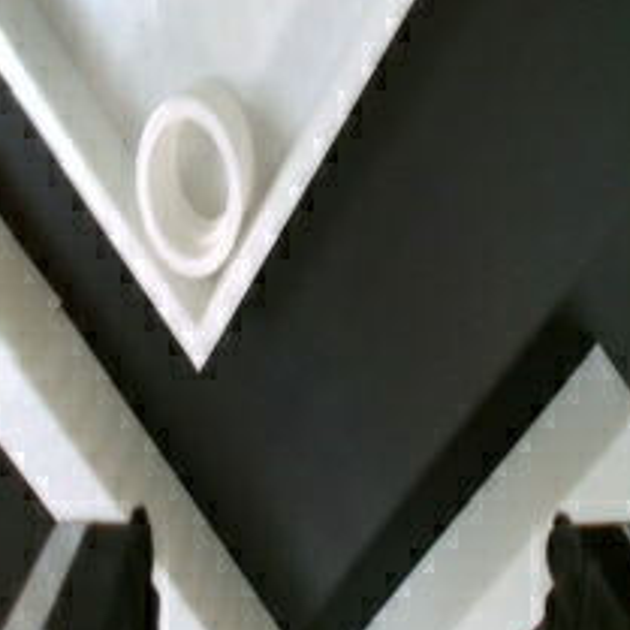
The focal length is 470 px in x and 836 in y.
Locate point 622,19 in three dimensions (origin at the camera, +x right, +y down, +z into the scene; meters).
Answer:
(0.104, -0.056, 0.160)

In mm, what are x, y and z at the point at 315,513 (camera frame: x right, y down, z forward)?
(0, 49, 208)

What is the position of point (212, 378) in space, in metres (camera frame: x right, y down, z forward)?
(-0.042, 0.015, 0.195)

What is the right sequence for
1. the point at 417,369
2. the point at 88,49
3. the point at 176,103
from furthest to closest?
the point at 417,369, the point at 88,49, the point at 176,103

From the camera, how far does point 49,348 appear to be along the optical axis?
0.180 m

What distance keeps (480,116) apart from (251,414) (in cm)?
11.0

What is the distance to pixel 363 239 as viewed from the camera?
180mm

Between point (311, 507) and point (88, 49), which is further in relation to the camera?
point (311, 507)

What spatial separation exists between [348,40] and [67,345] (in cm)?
12.5

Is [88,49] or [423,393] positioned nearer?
[88,49]

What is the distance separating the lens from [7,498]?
0.693ft

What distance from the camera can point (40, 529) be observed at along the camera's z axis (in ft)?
0.703

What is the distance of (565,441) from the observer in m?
0.182

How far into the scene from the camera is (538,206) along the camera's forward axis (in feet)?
0.574

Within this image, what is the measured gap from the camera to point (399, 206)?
176 mm

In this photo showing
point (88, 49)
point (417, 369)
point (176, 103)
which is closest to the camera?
point (176, 103)

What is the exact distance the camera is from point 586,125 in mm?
168

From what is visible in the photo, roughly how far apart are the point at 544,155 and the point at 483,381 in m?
0.053

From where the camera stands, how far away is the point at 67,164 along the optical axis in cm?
15.2

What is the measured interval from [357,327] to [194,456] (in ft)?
0.251
